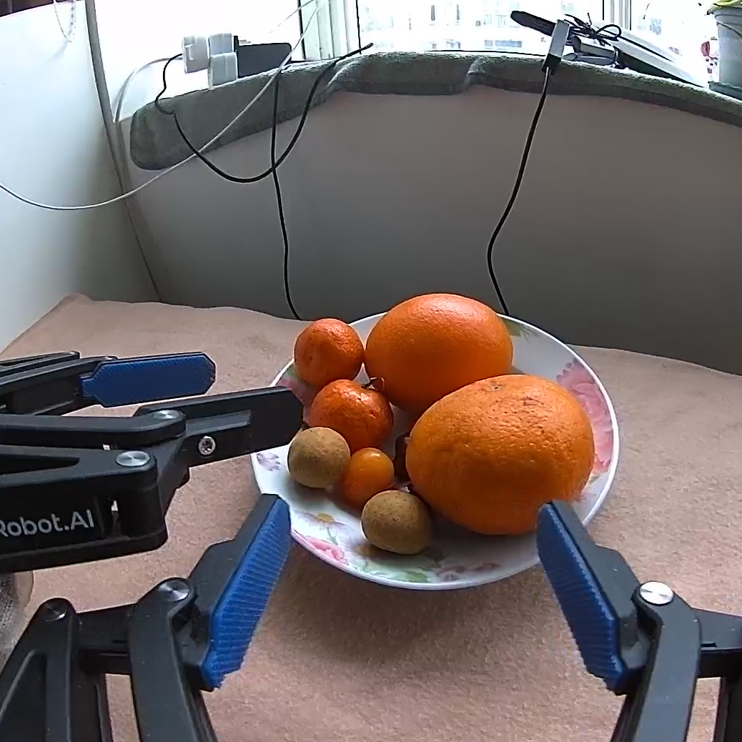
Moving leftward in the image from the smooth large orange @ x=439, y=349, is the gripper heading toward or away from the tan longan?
toward
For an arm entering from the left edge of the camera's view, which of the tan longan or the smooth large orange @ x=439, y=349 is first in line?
the tan longan
